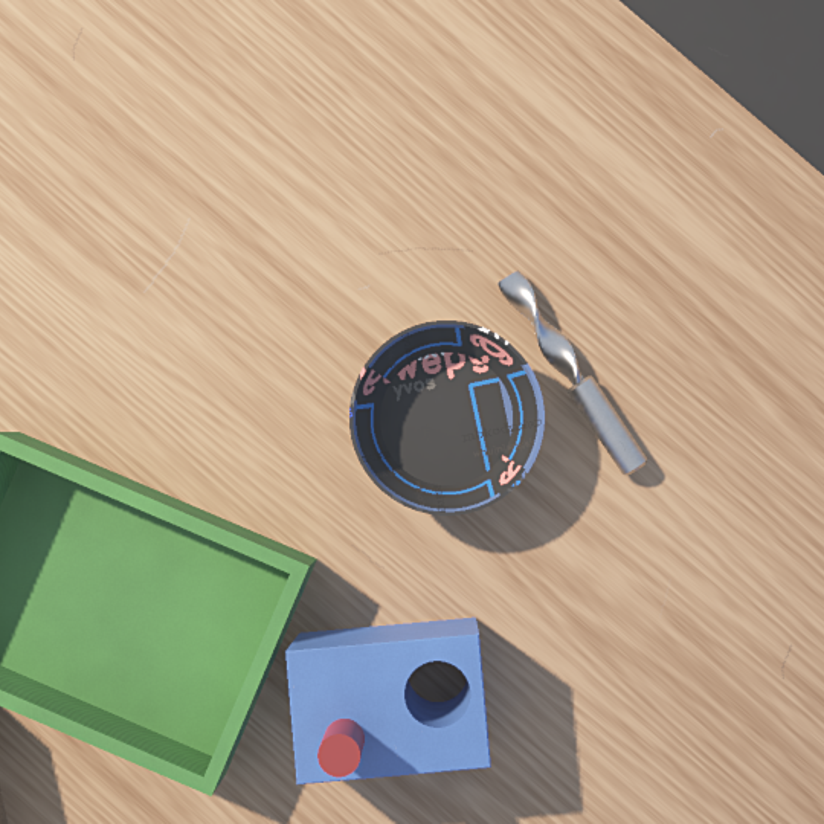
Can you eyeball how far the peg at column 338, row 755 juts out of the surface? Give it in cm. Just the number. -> 2.4
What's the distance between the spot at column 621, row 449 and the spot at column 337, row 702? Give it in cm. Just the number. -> 15.0
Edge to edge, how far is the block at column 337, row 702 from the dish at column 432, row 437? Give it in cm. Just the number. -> 4.4
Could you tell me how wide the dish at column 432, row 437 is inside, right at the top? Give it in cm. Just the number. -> 7.4
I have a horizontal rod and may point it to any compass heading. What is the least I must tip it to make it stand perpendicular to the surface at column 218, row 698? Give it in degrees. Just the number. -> 90
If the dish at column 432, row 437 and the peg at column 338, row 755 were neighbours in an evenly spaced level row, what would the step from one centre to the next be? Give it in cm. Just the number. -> 12.7
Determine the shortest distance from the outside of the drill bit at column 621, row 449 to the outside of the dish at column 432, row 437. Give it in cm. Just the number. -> 1.6
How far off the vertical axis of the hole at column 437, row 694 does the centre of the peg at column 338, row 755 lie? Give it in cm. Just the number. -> 3.9
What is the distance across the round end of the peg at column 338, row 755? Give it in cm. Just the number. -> 1.5
